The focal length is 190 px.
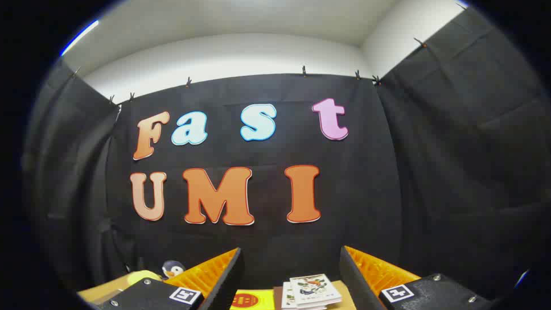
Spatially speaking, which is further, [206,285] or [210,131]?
[210,131]

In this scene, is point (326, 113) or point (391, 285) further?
point (326, 113)

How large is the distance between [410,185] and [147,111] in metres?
1.698

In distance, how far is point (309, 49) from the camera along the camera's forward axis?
5.177 feet

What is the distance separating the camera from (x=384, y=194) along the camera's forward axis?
0.816 metres

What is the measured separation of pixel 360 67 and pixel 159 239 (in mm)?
2255

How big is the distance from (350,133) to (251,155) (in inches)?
20.92

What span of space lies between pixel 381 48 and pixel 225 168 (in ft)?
6.311

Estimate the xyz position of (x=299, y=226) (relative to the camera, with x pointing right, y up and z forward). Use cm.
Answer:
(10.4, -37.2, 78.4)

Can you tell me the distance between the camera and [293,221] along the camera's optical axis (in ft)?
2.602

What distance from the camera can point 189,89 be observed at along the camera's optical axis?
3.577 feet

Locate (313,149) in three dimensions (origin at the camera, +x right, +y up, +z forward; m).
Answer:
(0.188, 0.034, 0.905)

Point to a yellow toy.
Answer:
(143, 276)

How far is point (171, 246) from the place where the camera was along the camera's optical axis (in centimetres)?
76.6

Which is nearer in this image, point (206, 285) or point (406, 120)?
point (206, 285)

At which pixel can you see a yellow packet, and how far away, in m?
(249,302), 0.459 m

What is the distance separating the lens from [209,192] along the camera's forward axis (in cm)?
84.5

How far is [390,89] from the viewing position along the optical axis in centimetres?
95.4

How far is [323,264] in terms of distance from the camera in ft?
2.344
